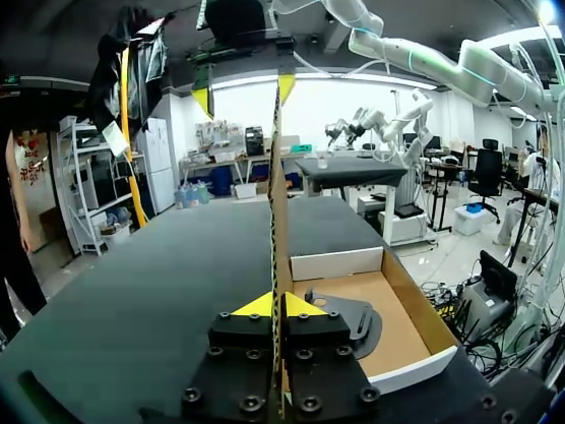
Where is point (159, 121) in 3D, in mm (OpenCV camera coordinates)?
(-2594, -1924, 3704)

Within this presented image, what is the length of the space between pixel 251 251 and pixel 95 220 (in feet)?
9.725

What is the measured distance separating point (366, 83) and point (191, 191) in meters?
4.542

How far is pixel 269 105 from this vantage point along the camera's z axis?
4.442 meters

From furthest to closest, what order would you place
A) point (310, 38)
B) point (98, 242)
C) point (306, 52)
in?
point (306, 52)
point (310, 38)
point (98, 242)

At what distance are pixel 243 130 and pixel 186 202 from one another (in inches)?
84.26

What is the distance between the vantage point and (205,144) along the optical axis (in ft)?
15.538

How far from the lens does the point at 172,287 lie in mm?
299

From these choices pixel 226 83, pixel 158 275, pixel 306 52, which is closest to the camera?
pixel 158 275

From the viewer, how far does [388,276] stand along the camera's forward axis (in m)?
0.242

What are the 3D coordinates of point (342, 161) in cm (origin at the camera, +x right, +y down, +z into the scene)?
(52.6, -44.4, 178.6)

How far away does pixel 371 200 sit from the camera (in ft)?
6.883

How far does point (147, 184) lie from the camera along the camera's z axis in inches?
133.75

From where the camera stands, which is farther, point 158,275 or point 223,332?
point 158,275

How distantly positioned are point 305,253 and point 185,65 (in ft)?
17.357

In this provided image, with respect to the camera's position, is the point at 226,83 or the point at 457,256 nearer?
the point at 457,256

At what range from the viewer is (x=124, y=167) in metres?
3.012

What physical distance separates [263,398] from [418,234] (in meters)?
2.024

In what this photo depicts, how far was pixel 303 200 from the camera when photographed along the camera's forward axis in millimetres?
706

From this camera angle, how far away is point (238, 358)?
0.064m

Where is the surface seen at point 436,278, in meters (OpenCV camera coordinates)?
(1.154, 0.488, 1.250)

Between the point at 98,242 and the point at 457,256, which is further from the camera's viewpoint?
the point at 98,242

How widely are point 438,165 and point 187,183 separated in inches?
169.90
